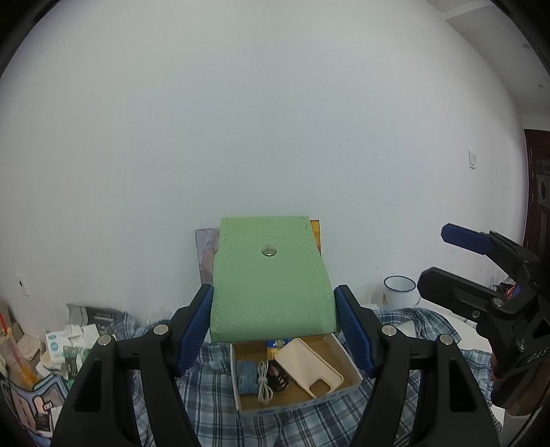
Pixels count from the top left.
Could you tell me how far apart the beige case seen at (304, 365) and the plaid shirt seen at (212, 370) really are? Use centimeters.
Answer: 20.1
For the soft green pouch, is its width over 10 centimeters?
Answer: Nope.
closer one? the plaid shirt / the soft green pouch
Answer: soft green pouch
